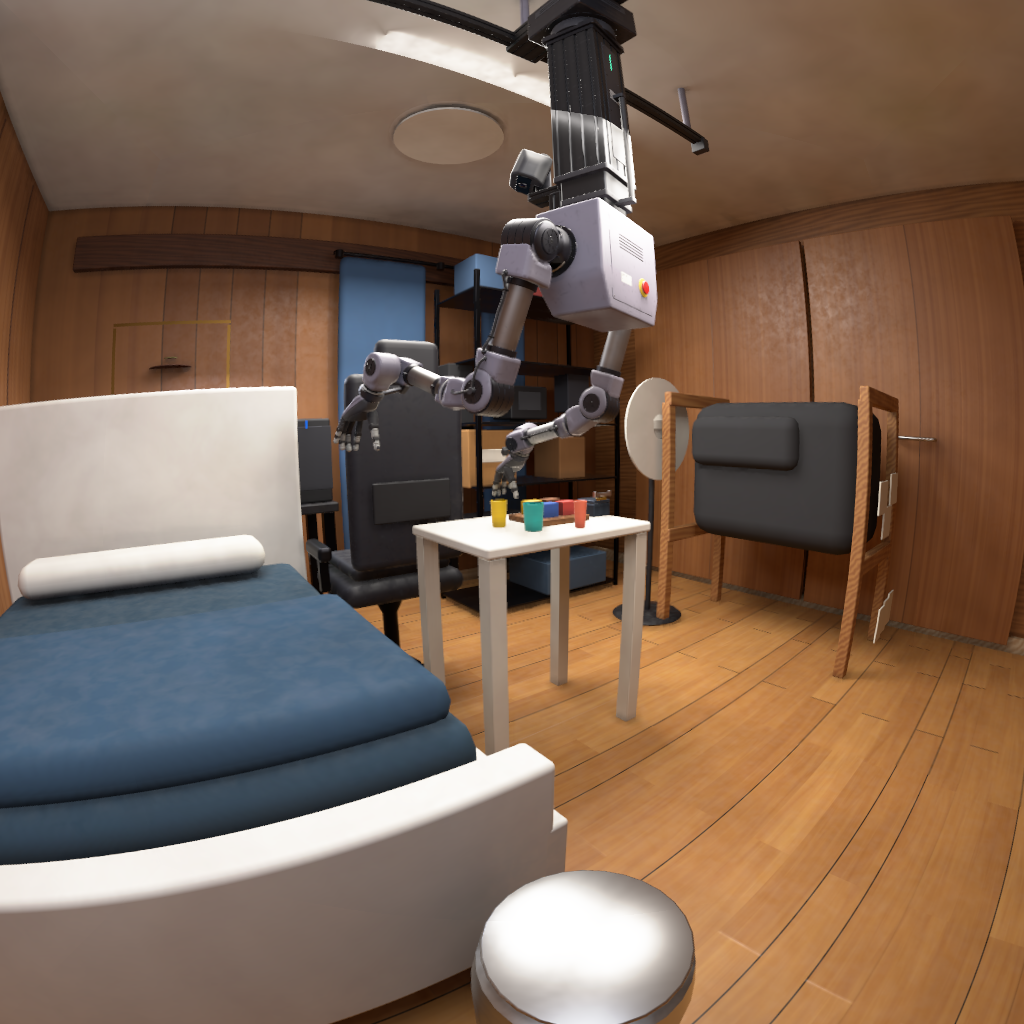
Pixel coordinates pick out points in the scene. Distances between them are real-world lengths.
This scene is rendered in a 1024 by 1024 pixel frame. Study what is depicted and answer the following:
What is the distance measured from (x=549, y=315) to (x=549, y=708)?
9.000 ft

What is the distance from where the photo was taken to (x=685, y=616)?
10.117 feet

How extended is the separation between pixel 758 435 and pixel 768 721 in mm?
1350

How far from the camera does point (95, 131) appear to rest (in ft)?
4.614

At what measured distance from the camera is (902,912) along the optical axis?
753mm

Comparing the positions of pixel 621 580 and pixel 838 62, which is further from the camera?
pixel 621 580

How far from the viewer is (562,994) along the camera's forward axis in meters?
0.400

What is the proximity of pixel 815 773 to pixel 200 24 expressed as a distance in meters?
3.430

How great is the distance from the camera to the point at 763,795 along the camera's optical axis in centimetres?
136.2

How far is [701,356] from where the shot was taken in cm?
354.2

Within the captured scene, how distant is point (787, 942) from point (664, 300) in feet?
13.134

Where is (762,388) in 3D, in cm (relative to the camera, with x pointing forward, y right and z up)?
(317.1, 169.0, 83.3)

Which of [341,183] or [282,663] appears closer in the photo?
[282,663]

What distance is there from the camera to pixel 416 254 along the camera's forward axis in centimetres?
338.3

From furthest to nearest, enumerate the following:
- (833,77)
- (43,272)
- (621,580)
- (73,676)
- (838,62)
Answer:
(621,580)
(43,272)
(833,77)
(838,62)
(73,676)

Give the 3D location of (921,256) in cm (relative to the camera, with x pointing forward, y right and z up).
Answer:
(209.9, 237.1, 147.9)

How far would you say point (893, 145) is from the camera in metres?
1.689

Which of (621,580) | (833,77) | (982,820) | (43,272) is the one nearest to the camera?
(982,820)

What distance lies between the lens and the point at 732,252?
3.247 meters

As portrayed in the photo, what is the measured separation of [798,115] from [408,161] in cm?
206.4

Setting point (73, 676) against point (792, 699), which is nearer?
point (73, 676)

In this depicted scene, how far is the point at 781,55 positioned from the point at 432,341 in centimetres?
290.1

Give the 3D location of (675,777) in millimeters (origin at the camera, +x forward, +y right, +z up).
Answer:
(1527, 546, -887)
